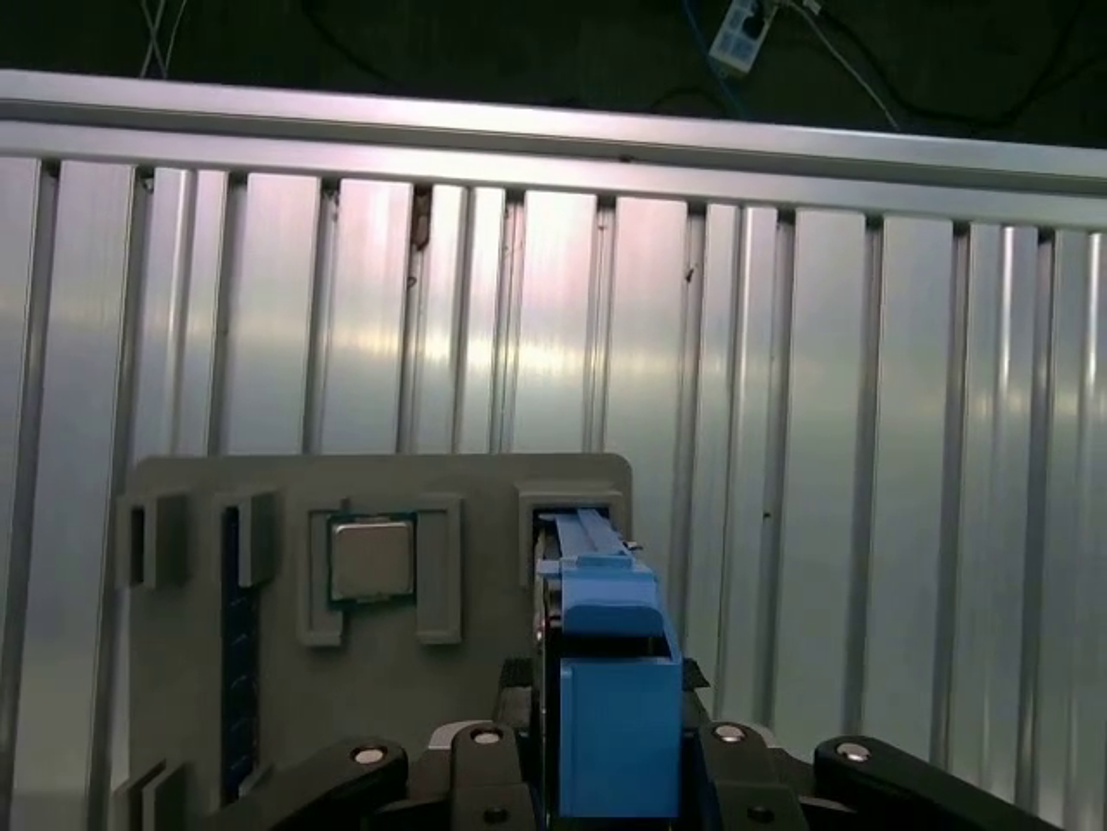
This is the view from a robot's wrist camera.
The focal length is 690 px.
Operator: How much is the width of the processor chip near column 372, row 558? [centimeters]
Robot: 3.2 cm
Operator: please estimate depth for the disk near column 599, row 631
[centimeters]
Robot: 11.8 cm
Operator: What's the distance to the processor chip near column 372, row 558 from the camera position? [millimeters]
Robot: 275 mm
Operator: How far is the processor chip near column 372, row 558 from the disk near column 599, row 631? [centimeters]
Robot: 17.7 cm
